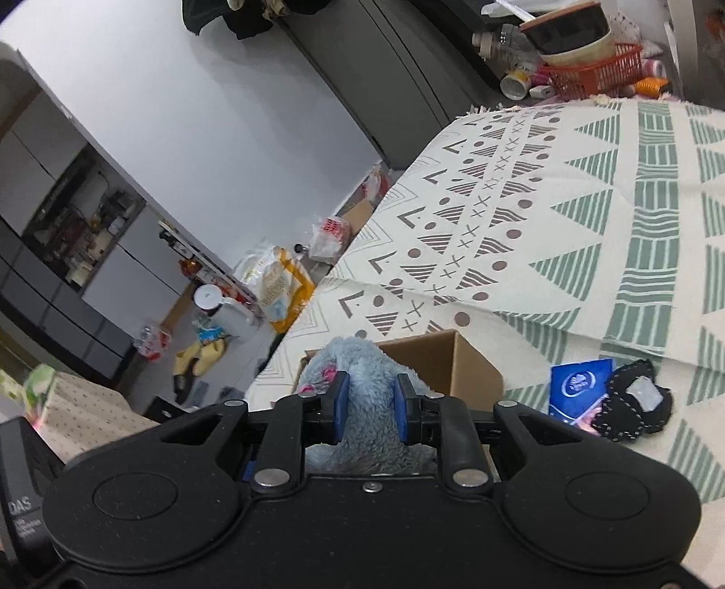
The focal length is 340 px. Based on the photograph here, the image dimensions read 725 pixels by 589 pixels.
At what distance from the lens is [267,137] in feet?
4.082

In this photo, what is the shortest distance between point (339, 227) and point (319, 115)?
549 mm

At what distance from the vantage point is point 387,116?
1362 millimetres

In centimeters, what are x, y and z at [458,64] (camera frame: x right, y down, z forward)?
(18.4, -49.5, 57.3)

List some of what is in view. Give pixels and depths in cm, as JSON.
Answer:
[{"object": "blue packet", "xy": [577, 390], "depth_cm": 20.0}, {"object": "black stitched pouch", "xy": [634, 410], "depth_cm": 15.9}]

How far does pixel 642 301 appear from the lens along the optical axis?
0.214 m

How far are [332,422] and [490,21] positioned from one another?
2.471ft

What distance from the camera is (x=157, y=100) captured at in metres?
0.912

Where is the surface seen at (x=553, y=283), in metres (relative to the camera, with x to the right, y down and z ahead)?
(0.173, -0.015, 0.291)

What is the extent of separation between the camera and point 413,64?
40.52 inches

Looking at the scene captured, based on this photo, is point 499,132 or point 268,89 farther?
point 268,89

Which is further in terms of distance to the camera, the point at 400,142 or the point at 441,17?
the point at 400,142

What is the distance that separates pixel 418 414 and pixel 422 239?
0.363m

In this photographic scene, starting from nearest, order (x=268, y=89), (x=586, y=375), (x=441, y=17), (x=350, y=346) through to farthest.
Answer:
(x=350, y=346) < (x=586, y=375) < (x=441, y=17) < (x=268, y=89)

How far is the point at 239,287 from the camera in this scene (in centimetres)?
141.1

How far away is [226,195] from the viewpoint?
1.203 meters

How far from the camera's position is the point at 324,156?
4.697ft

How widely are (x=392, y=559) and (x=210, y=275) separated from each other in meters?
1.768
